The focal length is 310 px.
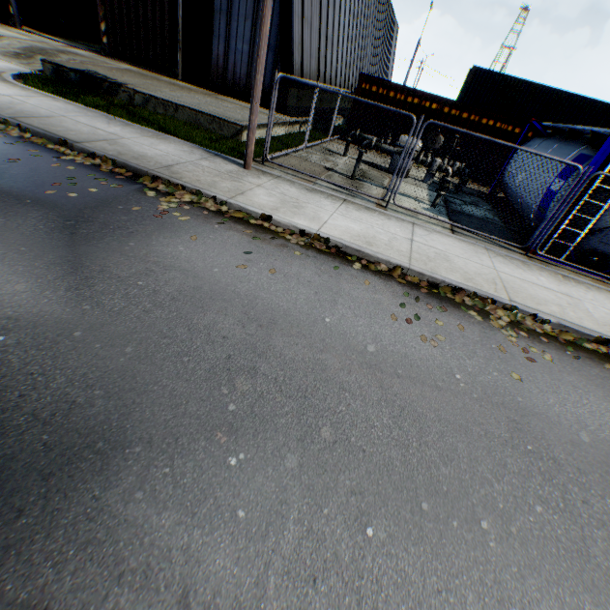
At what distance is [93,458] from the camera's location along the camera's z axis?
2.22 metres

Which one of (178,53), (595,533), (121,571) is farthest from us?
(178,53)

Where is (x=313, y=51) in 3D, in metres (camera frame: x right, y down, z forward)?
(0.46, -13.40, 16.47)

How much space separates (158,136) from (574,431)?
10777 mm

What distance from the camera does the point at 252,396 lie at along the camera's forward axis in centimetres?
295

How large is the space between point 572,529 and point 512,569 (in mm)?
844

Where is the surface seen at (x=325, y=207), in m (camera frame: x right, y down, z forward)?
(0.48, -2.28, 7.27)

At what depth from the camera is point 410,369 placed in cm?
378

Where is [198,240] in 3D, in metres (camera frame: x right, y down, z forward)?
(-1.73, -1.05, 5.06)

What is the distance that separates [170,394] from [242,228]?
12.3 feet

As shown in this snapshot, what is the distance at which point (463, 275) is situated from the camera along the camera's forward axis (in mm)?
6014

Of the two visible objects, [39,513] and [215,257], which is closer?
[39,513]

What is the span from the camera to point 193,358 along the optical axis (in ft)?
10.3

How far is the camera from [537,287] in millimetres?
6428

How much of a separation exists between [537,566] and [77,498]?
11.0 ft

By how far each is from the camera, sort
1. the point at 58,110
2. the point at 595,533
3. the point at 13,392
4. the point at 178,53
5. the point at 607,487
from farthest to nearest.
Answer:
1. the point at 178,53
2. the point at 58,110
3. the point at 607,487
4. the point at 595,533
5. the point at 13,392

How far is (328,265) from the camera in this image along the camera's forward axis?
5.43m

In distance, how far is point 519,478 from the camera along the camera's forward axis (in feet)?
9.62

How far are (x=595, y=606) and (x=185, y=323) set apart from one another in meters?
4.19

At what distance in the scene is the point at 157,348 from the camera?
123 inches

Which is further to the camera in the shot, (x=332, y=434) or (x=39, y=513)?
(x=332, y=434)

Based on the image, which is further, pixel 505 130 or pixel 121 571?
pixel 505 130

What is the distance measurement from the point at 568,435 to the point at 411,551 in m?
2.62
